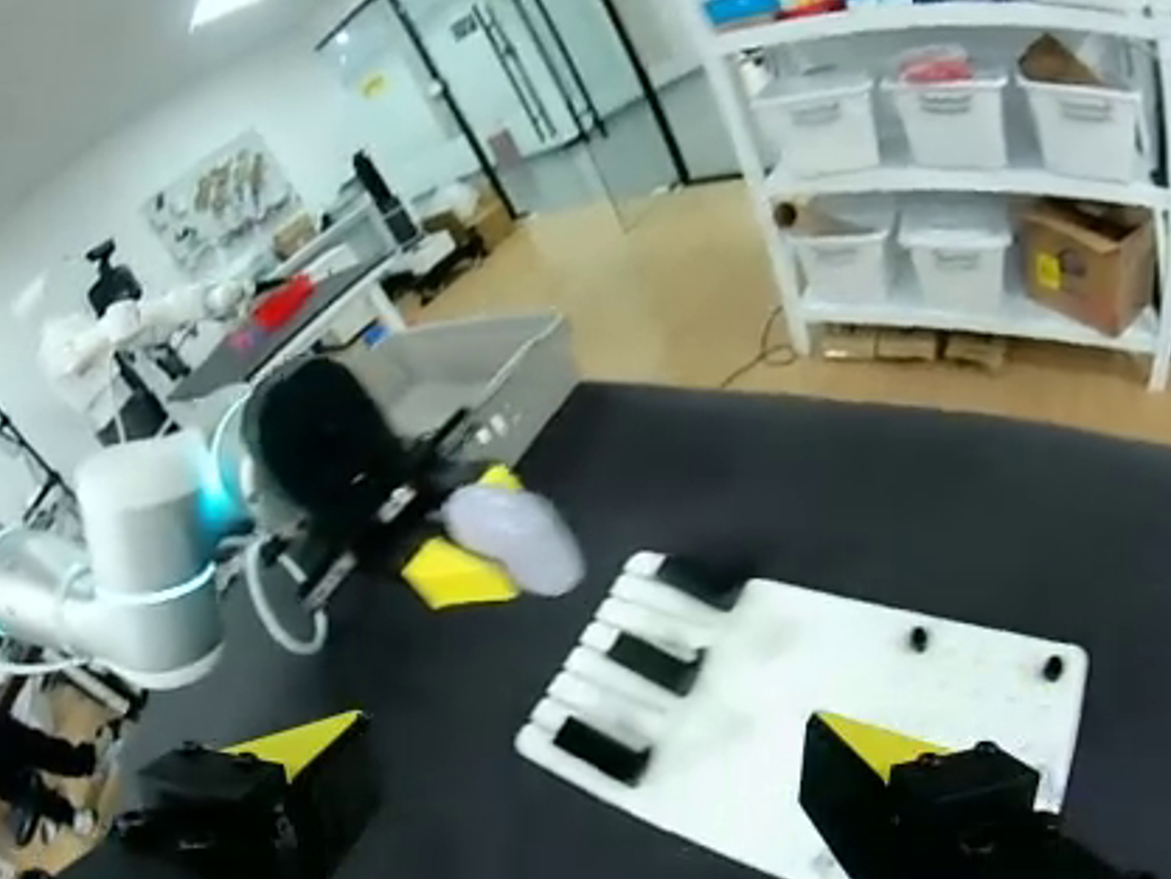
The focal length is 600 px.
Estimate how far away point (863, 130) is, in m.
1.101
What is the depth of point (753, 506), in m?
0.407
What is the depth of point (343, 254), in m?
3.473
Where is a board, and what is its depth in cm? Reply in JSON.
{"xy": [925, 675], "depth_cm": 27.2}
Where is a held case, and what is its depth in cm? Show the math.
Location: (509, 534)
Edges: (457, 489), (580, 579)
Apparent size = sqrt((580 - 457)^2 + (579 - 489)^2) = 152 px
Actual size ≈ 5.8 cm
Distance from the camera = focal length * actual size / apparent size = 600 * 5.8 / 152 = 22.9 cm
